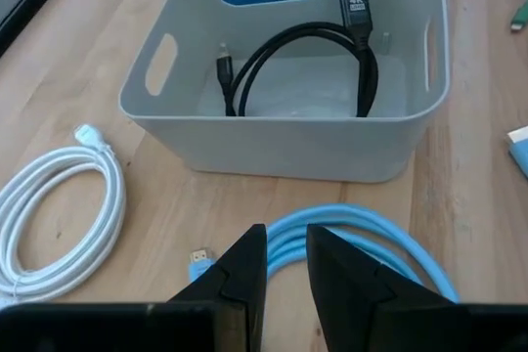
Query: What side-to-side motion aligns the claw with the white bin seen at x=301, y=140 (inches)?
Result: right by 0.7
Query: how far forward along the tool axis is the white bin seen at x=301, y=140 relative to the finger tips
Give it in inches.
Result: 3.3
